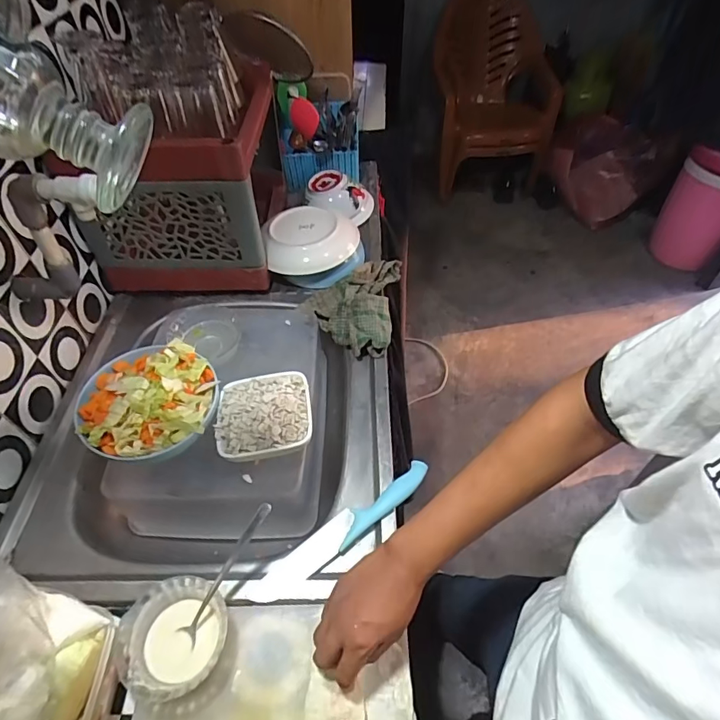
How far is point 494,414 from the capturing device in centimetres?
169.5

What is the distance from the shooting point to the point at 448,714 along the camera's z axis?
43.93 inches

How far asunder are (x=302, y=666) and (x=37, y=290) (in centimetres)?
57.8

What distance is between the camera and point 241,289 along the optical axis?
0.87 metres

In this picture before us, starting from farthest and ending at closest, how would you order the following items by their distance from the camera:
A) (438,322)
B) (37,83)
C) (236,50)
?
(438,322), (236,50), (37,83)

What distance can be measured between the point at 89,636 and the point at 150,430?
0.22 meters

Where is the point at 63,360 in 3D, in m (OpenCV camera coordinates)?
(-0.472, 0.001, 0.733)

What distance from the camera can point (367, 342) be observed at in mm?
739

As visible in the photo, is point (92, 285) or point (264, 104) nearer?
point (92, 285)

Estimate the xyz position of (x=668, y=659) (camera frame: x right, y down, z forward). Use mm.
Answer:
(169, 164, 253)

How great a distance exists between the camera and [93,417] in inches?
23.02

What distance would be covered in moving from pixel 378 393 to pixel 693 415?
0.45 m

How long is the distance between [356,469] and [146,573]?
28.7cm

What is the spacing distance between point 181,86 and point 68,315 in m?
0.39

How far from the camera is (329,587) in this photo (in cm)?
53.9

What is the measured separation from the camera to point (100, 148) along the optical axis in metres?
0.26

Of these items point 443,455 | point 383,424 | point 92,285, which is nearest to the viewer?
point 383,424

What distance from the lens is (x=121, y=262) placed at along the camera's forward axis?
808mm

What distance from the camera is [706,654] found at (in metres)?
0.23

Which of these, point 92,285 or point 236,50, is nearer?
point 92,285

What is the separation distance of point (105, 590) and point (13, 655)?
0.18m

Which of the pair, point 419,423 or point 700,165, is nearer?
point 419,423

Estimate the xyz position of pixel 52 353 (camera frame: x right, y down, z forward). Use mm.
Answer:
(-470, -10, 706)
